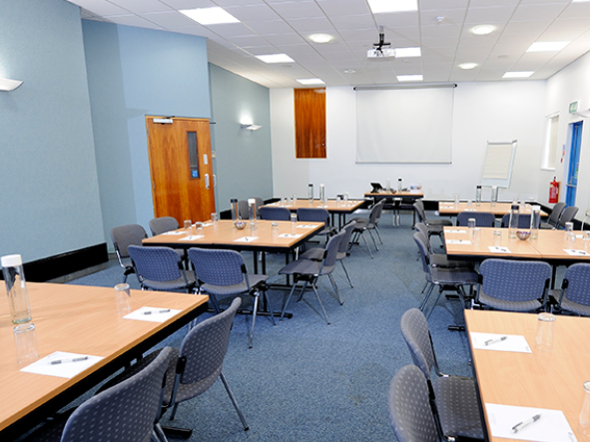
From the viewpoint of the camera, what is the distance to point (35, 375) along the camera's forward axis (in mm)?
1631

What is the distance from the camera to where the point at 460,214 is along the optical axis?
550 cm

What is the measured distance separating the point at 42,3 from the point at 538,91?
10248 mm

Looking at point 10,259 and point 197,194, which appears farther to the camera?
point 197,194

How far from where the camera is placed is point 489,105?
33.7 ft

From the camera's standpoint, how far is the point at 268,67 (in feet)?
31.2

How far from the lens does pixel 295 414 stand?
253cm

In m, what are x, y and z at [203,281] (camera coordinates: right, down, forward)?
(-0.75, 0.53, 3.63)

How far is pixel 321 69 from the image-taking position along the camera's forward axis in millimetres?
9489

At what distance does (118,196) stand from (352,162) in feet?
21.8

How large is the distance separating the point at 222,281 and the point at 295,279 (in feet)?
3.89

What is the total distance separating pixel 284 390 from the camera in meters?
2.80

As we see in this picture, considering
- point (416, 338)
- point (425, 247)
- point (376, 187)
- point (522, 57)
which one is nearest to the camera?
point (416, 338)

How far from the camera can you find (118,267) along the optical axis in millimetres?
6309

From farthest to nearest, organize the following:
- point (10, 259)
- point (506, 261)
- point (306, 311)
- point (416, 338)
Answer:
1. point (306, 311)
2. point (506, 261)
3. point (10, 259)
4. point (416, 338)

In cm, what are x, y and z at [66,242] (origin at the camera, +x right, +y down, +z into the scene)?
(-292, 31, 583)

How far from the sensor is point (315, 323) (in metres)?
3.93

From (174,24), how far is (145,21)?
0.39 metres

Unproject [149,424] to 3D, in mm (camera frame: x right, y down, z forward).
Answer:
(-550, 794, 1651)

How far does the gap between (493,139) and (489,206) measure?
463cm

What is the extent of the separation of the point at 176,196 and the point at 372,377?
5524 mm

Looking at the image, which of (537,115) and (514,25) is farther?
(537,115)

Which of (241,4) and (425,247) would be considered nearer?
(425,247)
